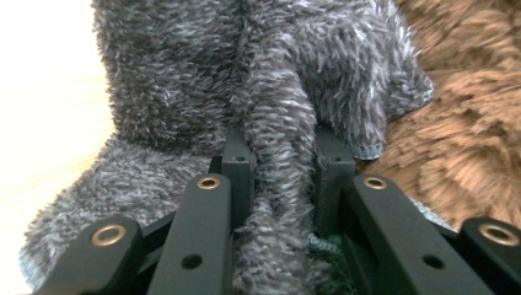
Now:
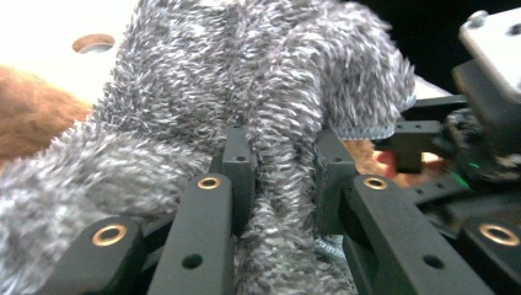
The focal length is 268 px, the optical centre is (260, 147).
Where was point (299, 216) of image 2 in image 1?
moved
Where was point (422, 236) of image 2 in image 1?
on the gripper
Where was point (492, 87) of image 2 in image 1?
out of view
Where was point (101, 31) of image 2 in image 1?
out of view
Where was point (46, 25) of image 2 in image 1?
out of view
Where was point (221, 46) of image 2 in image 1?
out of view
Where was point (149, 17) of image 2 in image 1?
out of view
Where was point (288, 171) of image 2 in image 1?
moved
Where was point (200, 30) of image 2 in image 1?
out of view
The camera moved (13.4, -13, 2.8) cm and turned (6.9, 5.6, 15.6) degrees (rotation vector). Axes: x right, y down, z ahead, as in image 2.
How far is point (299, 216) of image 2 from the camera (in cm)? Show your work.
In image 1: it moved, so can't triangulate
Estimated depth: about 8.7 cm
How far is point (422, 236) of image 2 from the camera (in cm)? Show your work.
In image 1: it moves with the camera, so can't triangulate
Estimated depth: about 5.5 cm
